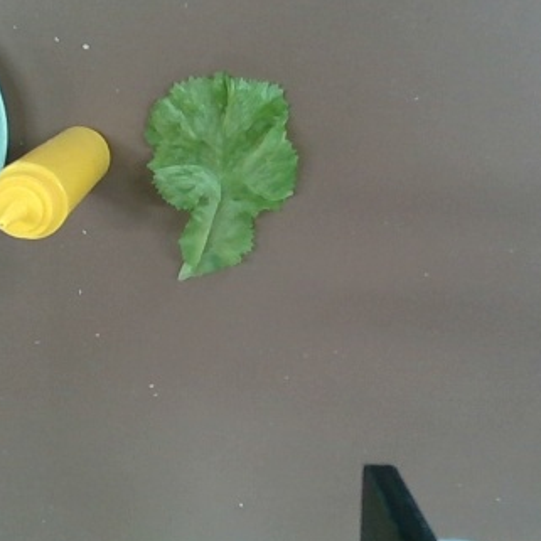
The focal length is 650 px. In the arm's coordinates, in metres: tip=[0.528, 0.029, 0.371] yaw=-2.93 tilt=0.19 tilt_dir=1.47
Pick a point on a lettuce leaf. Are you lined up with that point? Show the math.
Lettuce leaf: pixel (224, 159)
Spot straight below the gripper: (228, 181)
Gap right in the picture ≈ -0.003 m
Gap up in the picture ≈ 0.017 m
Picture right, in the arm's axes = (cos(yaw), sin(yaw)) = (cos(-2.93), sin(-2.93)) = (-0.978, -0.210)
Picture up, in the arm's axes = (-sin(yaw), cos(yaw)) = (0.210, -0.978)
Move = gap right × picture right + gap up × picture up = -0.003 × (-0.978, -0.210) + 0.017 × (0.210, -0.978) = (0.007, -0.016) m
Goal = tip + move = (0.528, 0.029) + (0.007, -0.016) = (0.535, 0.013) m
Distance to move = √(0.007² + (-0.016)²) = 0.017 m
Lined up (within 0.02 m)? 0.017 < 0.02, so yes
